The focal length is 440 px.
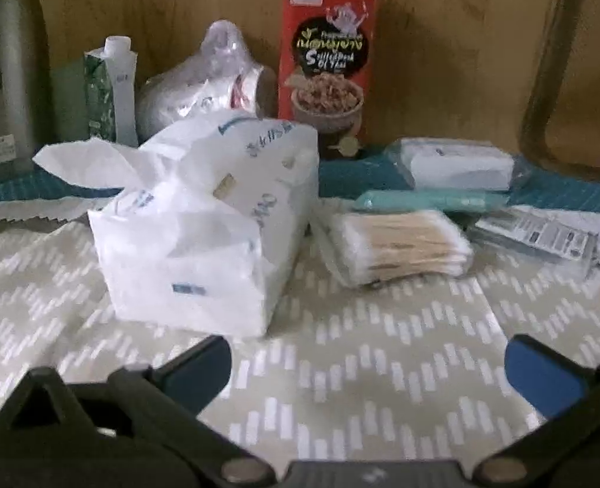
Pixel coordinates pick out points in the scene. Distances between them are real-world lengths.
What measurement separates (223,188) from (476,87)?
1.287 ft

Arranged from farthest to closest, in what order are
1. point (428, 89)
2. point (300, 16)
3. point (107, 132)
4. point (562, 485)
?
point (428, 89) → point (107, 132) → point (300, 16) → point (562, 485)

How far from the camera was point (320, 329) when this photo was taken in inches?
7.98

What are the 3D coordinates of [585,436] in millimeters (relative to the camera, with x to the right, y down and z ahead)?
(46, 33, 56)

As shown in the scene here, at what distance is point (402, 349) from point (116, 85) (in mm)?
353

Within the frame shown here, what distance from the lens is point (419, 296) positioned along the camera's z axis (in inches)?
8.79

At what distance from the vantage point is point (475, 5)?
414mm

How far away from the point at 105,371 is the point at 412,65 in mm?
438

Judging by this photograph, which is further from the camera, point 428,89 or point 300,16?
point 428,89

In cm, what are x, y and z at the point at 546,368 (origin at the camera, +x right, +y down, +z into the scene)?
(6.4, 3.4, 9.9)

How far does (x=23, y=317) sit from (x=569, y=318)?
0.294 m

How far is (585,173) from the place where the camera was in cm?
39.6

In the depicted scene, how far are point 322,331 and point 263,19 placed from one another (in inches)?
14.73

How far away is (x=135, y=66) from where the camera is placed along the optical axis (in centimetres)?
38.8

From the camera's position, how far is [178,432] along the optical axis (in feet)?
0.231

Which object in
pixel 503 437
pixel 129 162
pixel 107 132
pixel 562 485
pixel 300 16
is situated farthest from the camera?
pixel 107 132

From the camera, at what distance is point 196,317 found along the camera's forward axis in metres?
0.194

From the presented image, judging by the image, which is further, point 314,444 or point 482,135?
point 482,135

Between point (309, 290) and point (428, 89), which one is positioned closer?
point (309, 290)

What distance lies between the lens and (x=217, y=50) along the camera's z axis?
427 mm

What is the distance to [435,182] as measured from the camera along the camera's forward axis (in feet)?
1.086

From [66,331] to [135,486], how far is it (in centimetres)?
16.8

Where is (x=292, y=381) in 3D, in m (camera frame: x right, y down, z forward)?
(-0.004, 0.057, 0.175)
